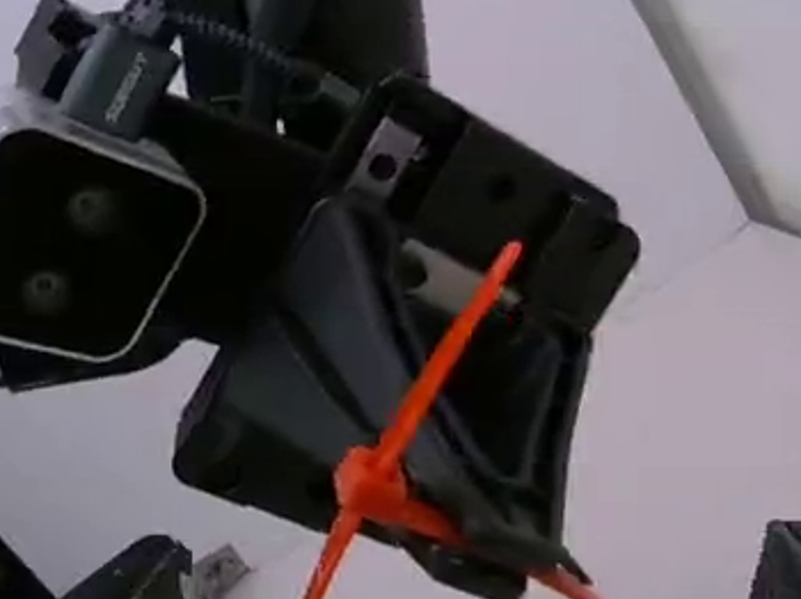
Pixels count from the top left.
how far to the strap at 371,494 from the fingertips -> 3.3 cm
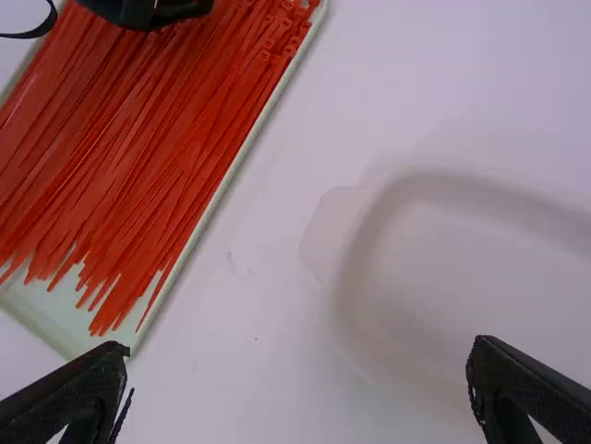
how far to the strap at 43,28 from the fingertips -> 43.9 cm
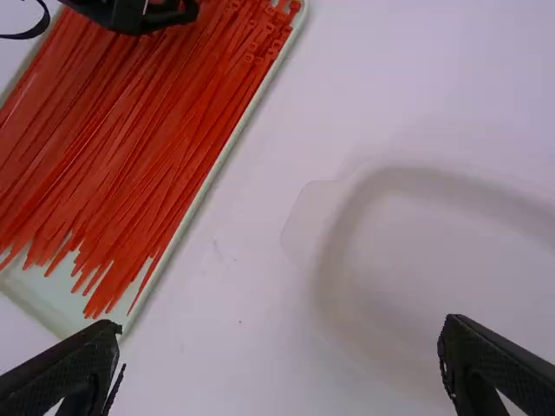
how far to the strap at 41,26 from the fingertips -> 45.0 cm
